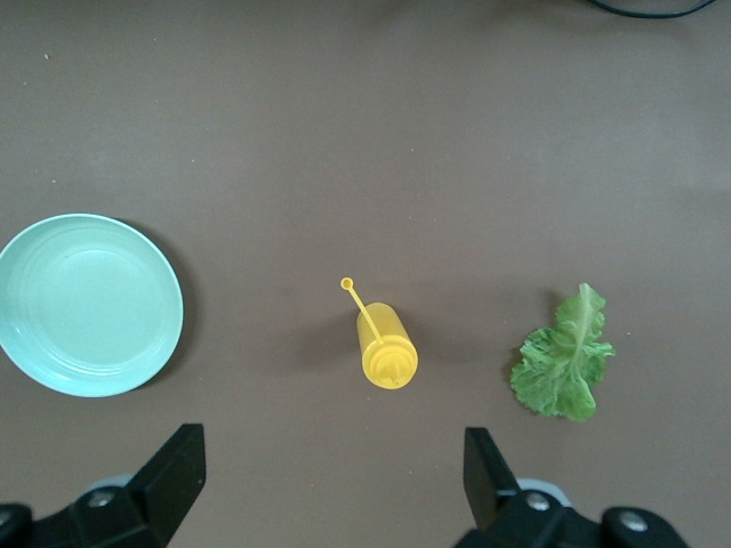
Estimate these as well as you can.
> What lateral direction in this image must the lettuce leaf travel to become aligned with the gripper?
left
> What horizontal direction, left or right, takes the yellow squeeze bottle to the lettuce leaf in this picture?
right
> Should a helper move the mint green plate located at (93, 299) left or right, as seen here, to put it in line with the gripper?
right
